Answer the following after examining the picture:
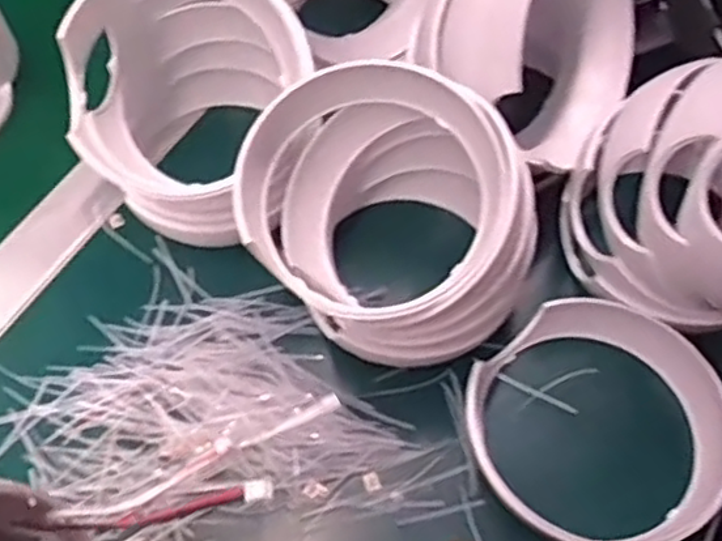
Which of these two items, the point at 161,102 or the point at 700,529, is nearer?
the point at 700,529

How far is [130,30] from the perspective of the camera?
1.381ft

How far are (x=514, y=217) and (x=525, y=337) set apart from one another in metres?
0.088

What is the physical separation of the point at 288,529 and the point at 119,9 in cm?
26.5

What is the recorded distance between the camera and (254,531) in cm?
36.8

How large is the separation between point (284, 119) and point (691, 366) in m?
0.225

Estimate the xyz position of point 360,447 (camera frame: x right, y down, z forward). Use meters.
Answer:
(0.000, 0.085, 0.387)

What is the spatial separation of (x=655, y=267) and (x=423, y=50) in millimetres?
158

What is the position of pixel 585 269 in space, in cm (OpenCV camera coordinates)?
(11.5, 0.0, 41.9)

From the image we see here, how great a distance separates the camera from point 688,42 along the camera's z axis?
1.532 feet

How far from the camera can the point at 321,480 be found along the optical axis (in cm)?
37.9

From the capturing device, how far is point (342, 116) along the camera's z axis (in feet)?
1.258

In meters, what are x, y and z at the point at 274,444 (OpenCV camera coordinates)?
(-0.042, 0.084, 0.387)

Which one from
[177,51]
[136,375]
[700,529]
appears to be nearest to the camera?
[700,529]

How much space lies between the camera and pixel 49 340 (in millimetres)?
417

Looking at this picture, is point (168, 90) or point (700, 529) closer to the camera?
point (700, 529)

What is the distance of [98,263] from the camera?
0.441 metres

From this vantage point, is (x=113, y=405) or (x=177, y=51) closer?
(x=113, y=405)

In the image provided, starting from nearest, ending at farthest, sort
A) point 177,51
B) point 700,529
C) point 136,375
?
1. point 700,529
2. point 136,375
3. point 177,51

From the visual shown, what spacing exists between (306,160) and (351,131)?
2.6 cm

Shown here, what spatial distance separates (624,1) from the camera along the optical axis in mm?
427

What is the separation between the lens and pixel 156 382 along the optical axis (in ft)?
1.313

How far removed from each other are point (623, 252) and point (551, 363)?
3.18 inches
